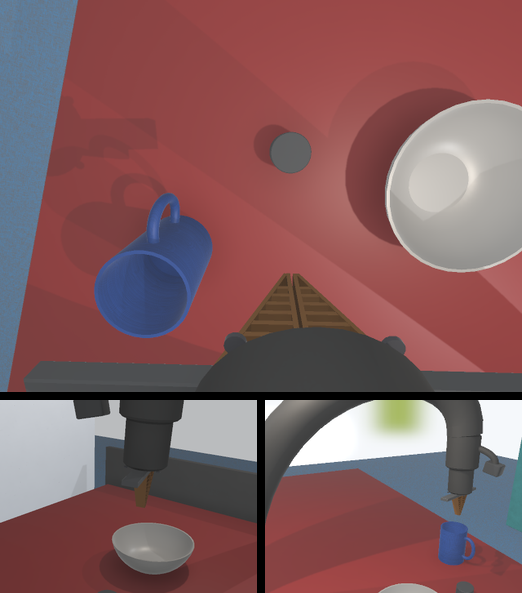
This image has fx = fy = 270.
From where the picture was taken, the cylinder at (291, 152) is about twenty-eight centimetres away.
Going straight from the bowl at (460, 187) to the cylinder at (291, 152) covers twenty centimetres.
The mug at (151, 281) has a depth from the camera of thirty centimetres.
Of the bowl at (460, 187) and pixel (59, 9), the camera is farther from pixel (59, 9).
